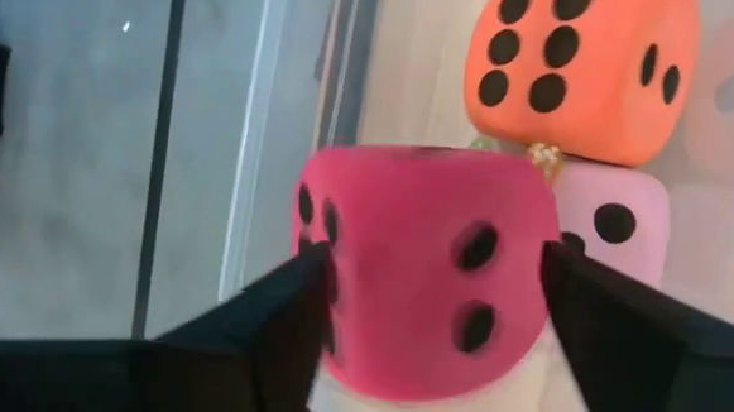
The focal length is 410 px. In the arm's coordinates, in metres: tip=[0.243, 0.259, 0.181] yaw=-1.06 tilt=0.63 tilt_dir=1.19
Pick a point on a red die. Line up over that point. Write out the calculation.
Red die: pixel (417, 267)
Going straight down, the gripper lands at: (431, 259)
Offset right in the image ~ -0.001 m
Offset up in the image ~ -0.002 m
Image right, in the arm's axes = (cos(yaw), sin(yaw)) = (cos(-1.06), sin(-1.06)) = (0.489, -0.872)
Image up, in the arm's axes = (-sin(yaw), cos(yaw)) = (0.872, 0.489)
Move = offset right * image right + offset up * image up = -0.001 * (0.489, -0.872) + (-0.002) * (0.872, 0.489) = (-0.002, 0.000) m
New position = tip + move = (0.243, 0.259) + (-0.002, 0.000) = (0.241, 0.259) m
Distance to move = sqrt((-0.002)**2 + 0.000**2) = 0.002 m
Lined up before the move (within 0.02 m)? 0.002 < 0.02, so yes
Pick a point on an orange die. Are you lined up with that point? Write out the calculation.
Orange die: pixel (581, 58)
Going straight down, the gripper lands at: (431, 259)
Offset right in the image ~ 0.041 m
Offset up in the image ~ 0.079 m
Image right, in the arm's axes = (cos(yaw), sin(yaw)) = (cos(-1.06), sin(-1.06)) = (0.489, -0.872)
Image up, in the arm's axes = (-sin(yaw), cos(yaw)) = (0.872, 0.489)
Move = offset right * image right + offset up * image up = 0.041 * (0.489, -0.872) + 0.079 * (0.872, 0.489) = (0.089, 0.003) m
New position = tip + move = (0.243, 0.259) + (0.089, 0.003) = (0.332, 0.262) m
Distance to move = sqrt(0.089**2 + 0.003**2) = 0.089 m
Lined up (within 0.02 m)? 0.089 >= 0.02, so no
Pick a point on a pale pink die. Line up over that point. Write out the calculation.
Pale pink die: pixel (613, 230)
Going straight down, the gripper lands at: (431, 259)
Offset right in the image ~ 0.049 m
Offset up in the image ~ 0.008 m
Image right, in the arm's axes = (cos(yaw), sin(yaw)) = (cos(-1.06), sin(-1.06)) = (0.489, -0.872)
Image up, in the arm's axes = (-sin(yaw), cos(yaw)) = (0.872, 0.489)
Move = offset right * image right + offset up * image up = 0.049 * (0.489, -0.872) + 0.008 * (0.872, 0.489) = (0.031, -0.039) m
New position = tip + move = (0.243, 0.259) + (0.031, -0.039) = (0.274, 0.220) m
Distance to move = sqrt(0.031**2 + (-0.039)**2) = 0.050 m
Lined up before the move (within 0.02 m)? 0.050 >= 0.02, so no
